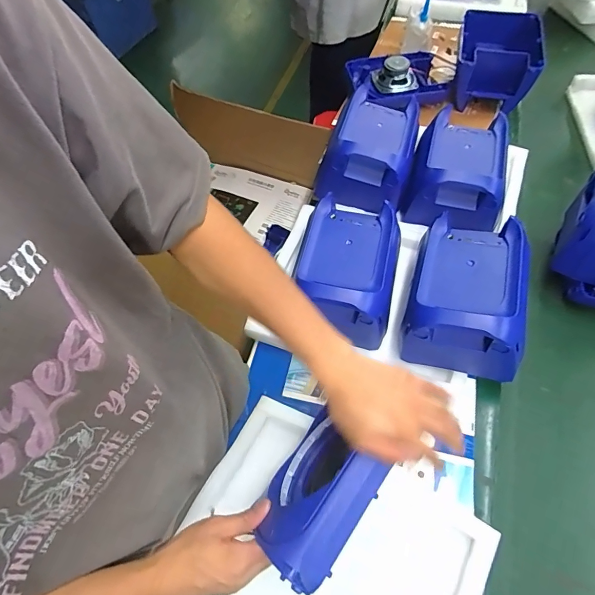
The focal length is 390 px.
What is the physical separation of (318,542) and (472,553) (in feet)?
0.77

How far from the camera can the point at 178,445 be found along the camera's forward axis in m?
0.43

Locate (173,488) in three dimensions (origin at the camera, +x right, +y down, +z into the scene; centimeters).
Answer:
(-14.0, 21.6, 44.0)

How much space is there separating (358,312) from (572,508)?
18.10 inches

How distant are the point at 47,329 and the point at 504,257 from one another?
22.27 inches

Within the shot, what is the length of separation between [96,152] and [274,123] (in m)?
0.91

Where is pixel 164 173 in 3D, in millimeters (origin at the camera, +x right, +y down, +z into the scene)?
(-107, -100, 313)

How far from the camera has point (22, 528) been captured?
12.16 inches

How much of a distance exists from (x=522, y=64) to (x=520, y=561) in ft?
3.24

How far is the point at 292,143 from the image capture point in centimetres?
110.1

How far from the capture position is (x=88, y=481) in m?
0.34

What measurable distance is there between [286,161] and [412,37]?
451 millimetres

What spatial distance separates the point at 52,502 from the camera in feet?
1.04

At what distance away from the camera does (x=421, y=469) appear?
0.56 m

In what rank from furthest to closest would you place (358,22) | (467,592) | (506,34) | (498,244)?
(358,22), (506,34), (498,244), (467,592)

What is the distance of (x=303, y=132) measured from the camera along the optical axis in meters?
1.05

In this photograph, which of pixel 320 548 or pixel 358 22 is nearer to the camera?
pixel 320 548

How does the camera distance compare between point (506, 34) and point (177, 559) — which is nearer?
point (177, 559)

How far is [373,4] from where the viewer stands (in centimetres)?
113.8

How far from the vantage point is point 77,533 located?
0.36m

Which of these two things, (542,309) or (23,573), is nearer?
(23,573)

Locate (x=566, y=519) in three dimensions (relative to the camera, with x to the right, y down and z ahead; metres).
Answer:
(0.412, 0.341, 0.596)

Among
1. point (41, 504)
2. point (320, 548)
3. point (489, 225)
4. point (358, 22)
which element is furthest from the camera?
point (358, 22)
